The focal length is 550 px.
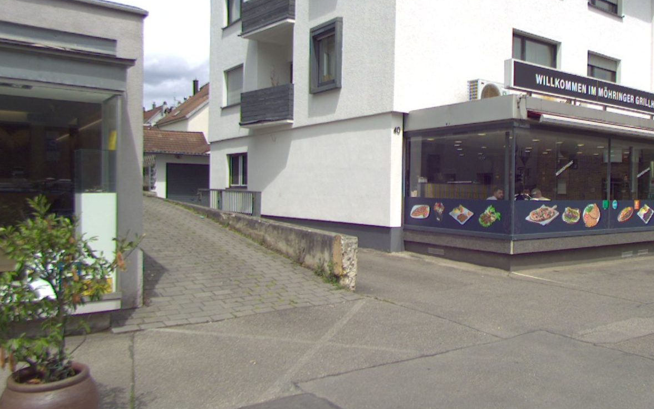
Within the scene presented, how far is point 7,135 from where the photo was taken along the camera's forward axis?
1055cm

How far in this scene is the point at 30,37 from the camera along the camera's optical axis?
18.5 feet

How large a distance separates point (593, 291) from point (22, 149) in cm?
1009

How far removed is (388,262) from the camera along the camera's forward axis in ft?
34.4

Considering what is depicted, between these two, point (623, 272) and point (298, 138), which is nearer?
point (623, 272)

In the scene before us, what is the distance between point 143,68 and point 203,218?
555 centimetres

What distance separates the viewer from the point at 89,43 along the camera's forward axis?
19.5 feet

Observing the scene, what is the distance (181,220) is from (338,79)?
4944 millimetres

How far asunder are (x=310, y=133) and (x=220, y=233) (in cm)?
534

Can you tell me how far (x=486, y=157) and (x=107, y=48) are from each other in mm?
17197

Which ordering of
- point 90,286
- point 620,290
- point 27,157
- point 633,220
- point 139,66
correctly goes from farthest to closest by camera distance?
1. point 633,220
2. point 27,157
3. point 620,290
4. point 139,66
5. point 90,286

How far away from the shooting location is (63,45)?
5.81 m

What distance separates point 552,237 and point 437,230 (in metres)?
2.31

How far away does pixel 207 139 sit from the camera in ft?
68.4

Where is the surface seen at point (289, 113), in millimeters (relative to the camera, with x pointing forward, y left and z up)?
(15375, 1020, 2407)

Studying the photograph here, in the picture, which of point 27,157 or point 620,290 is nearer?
point 620,290

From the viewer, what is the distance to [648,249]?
1236 cm

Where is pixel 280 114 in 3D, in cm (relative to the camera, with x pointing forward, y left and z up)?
(1786, 144, 276)

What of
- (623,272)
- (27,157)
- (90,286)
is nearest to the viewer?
(90,286)

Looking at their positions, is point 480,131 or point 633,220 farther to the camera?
point 633,220

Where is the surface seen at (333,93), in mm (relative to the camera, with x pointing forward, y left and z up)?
(13727, -183, 2639)

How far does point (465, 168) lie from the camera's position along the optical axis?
2229cm

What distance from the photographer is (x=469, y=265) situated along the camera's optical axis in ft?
33.6
